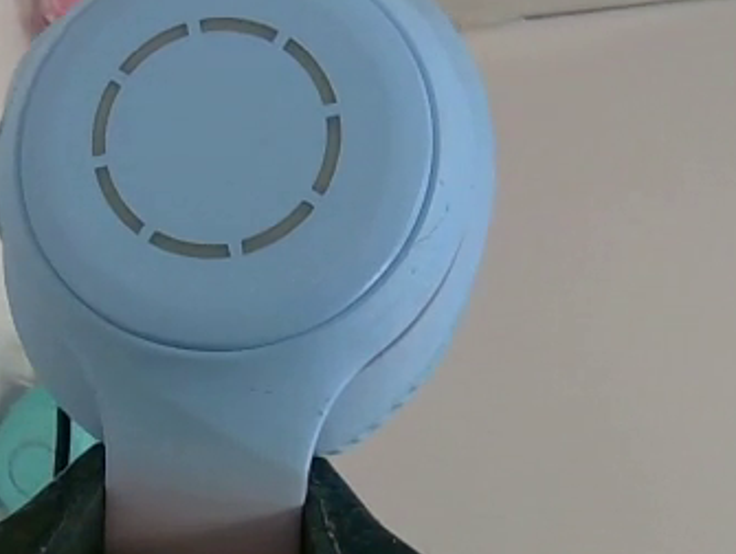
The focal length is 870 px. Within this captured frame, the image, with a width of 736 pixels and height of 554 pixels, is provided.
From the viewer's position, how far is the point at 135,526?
113mm

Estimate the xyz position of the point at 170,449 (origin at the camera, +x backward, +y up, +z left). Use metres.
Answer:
(-0.113, -0.023, 0.027)

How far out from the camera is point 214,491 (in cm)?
11.4

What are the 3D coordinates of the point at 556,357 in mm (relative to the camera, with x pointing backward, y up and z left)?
(-731, -67, -152)

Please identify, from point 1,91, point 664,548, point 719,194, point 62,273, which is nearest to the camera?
point 62,273

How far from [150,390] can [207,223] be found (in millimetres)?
23

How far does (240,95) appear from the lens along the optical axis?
110 mm

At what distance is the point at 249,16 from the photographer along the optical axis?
11.1 cm

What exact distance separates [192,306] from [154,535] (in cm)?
3.3

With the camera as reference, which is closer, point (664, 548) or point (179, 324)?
point (179, 324)

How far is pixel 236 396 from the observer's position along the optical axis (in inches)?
4.40

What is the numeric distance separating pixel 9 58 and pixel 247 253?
496 millimetres

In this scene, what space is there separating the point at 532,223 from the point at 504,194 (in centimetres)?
3.5

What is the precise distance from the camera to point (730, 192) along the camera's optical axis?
750 millimetres

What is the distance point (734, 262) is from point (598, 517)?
22.9 centimetres

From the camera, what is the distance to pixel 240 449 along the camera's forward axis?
0.373ft

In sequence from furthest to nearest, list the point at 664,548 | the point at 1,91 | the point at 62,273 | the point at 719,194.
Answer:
the point at 719,194 → the point at 664,548 → the point at 1,91 → the point at 62,273

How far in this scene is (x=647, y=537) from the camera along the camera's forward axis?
2.248 ft

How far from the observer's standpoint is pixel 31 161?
0.107m

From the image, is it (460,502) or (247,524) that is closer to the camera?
(247,524)

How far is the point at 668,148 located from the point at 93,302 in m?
0.724

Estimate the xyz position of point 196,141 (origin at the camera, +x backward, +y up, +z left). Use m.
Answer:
(-0.108, 0.017, 0.022)

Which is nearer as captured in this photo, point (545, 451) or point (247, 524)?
point (247, 524)
